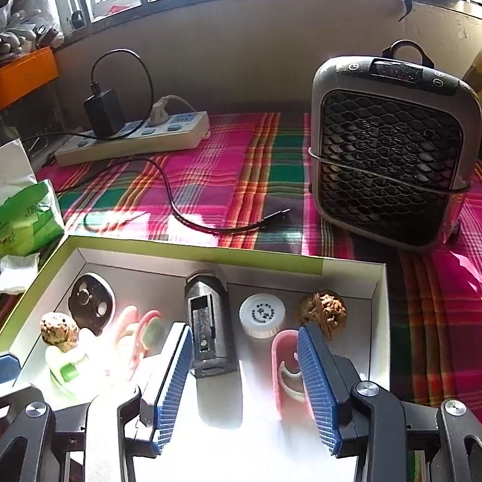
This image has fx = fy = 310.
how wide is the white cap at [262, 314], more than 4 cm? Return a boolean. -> False
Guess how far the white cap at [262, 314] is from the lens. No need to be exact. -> 17 cm
